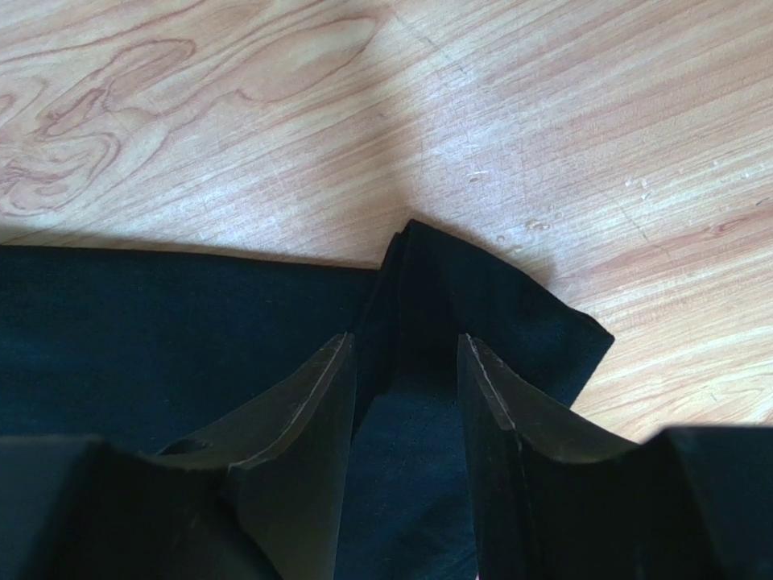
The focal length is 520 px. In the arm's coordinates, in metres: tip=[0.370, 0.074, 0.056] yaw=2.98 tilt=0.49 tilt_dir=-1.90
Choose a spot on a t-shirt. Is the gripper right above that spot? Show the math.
T-shirt: at (80, 326)
Spot straight below the gripper: (397, 296)
Offset right in the picture ≈ -0.110 m
Offset up in the picture ≈ -0.007 m
Picture right, in the arm's axes = (cos(yaw), sin(yaw)) = (cos(2.98), sin(2.98)) = (-0.987, 0.161)
Picture up, in the arm's axes = (-sin(yaw), cos(yaw)) = (-0.161, -0.987)
Move = offset right × picture right + offset up × picture up = -0.110 × (-0.987, 0.161) + (-0.007) × (-0.161, -0.987) = (0.110, -0.011) m
Goal = tip + move = (0.370, 0.074) + (0.110, -0.011) = (0.480, 0.063) m
Distance to move = √(0.110² + (-0.011)²) = 0.111 m
Lined up (within 0.02 m)? 0.111 ≥ 0.02, so no
